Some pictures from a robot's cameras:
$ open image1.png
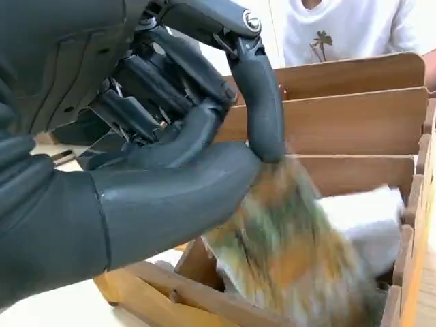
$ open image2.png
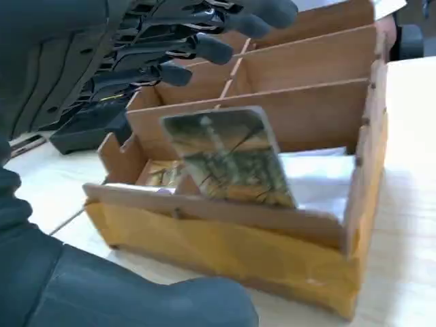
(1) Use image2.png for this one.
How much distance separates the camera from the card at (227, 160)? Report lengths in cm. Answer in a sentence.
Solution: I'd estimate 13.9 cm.
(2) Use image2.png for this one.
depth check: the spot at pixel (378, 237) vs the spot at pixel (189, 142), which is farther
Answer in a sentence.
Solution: It's the spot at pixel (378, 237).
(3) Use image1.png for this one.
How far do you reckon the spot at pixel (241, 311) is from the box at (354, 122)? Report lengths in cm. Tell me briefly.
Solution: ~13.2 cm
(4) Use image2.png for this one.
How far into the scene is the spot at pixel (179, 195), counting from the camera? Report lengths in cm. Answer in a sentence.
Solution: The spot at pixel (179, 195) sits about 17.9 cm away.
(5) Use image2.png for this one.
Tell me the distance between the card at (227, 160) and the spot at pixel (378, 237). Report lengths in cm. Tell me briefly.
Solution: About 13.3 cm apart.
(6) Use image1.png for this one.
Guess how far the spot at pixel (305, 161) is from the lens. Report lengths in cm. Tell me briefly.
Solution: 16.4 cm or so.
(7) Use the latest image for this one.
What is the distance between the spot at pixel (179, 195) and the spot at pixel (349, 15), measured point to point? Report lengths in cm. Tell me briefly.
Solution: About 17.7 cm, straight-line.
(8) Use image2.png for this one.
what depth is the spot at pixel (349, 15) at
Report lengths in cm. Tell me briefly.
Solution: 21.3 cm.
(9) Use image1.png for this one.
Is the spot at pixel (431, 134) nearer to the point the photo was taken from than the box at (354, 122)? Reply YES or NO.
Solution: YES
